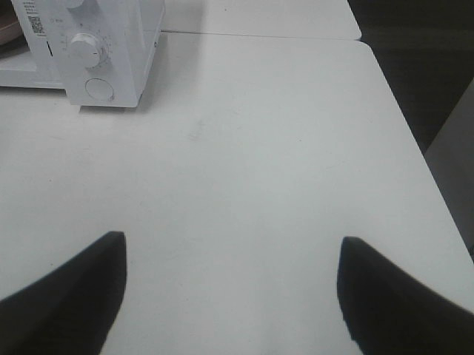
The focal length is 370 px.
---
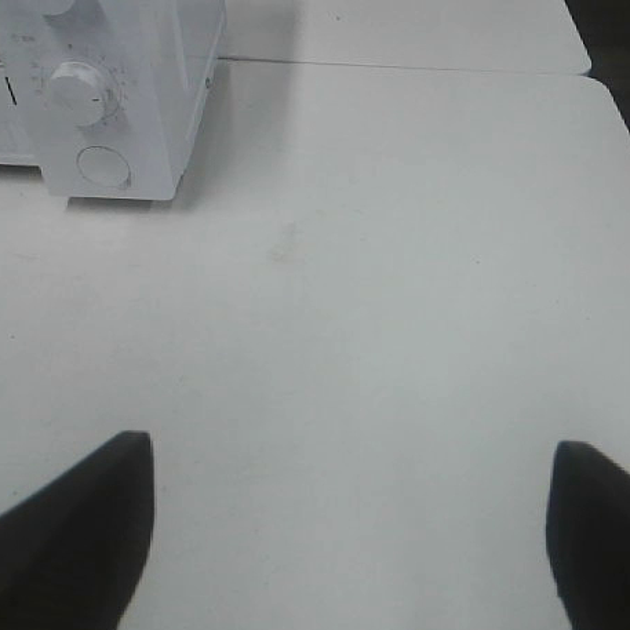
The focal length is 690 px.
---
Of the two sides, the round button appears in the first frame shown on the left.
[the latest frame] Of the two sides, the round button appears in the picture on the left.
